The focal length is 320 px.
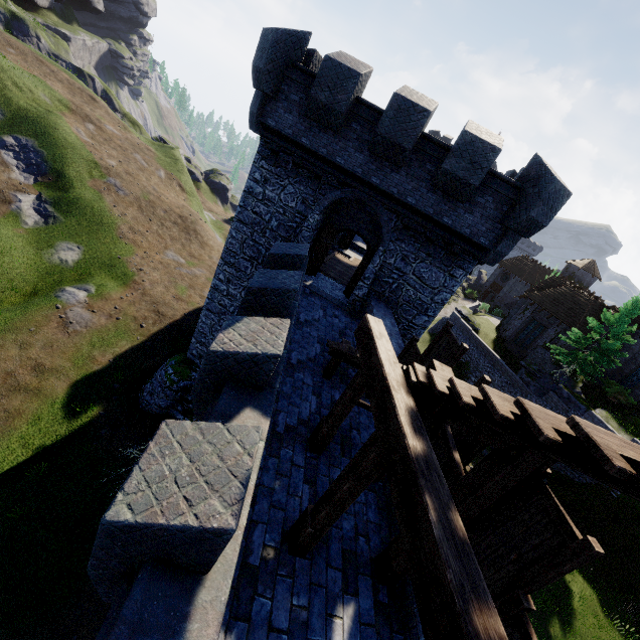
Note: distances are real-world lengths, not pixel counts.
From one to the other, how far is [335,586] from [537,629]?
19.4 meters

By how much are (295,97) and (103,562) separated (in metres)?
13.4

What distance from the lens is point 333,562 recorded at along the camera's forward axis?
17.4 feet

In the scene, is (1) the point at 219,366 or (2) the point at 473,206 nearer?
(1) the point at 219,366

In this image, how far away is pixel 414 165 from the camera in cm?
1124

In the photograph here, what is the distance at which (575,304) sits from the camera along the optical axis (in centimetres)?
3328

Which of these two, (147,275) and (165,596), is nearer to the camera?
(165,596)

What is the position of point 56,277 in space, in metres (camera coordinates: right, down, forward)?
(-18.88, -3.07, 23.11)

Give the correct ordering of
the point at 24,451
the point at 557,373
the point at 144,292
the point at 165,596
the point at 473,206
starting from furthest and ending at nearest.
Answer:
the point at 557,373 > the point at 144,292 > the point at 24,451 > the point at 473,206 > the point at 165,596

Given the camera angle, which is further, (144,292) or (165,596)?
(144,292)

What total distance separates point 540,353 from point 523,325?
4114mm

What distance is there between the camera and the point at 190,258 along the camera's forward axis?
3177cm

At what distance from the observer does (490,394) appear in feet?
8.04

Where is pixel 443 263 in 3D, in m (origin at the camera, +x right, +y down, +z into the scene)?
(4.75, -2.19, 12.40)

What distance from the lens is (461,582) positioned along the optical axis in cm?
192

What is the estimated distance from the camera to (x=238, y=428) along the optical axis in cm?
423

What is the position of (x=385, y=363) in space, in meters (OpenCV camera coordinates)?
(0.76, 0.50, 3.70)

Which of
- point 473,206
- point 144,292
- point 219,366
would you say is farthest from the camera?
point 144,292

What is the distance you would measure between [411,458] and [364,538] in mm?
4355

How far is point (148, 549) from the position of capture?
3.34m

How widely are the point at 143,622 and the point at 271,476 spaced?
307 centimetres

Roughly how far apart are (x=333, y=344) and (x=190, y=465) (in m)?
5.60

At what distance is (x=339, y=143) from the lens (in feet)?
38.2
